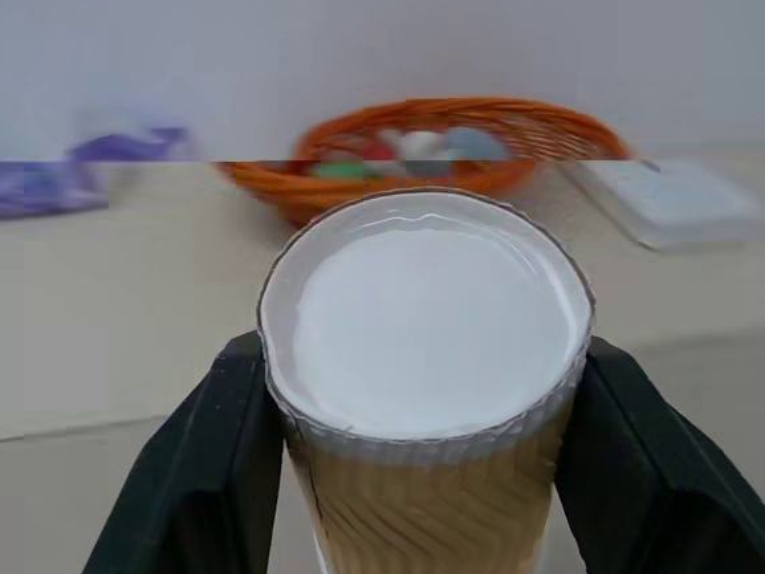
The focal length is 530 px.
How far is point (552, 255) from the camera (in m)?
0.084
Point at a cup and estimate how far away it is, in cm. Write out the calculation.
Pixel: (426, 317)
Edges: (267, 368), (559, 438)
Apparent size = √((559 − 267)² + (438 − 368)²) = 300 px
True size ≈ 4.4 cm
Depth = focal length × true size / apparent size = 530 × 4.4 / 300 = 7.8 cm
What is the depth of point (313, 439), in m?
0.070
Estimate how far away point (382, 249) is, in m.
0.088
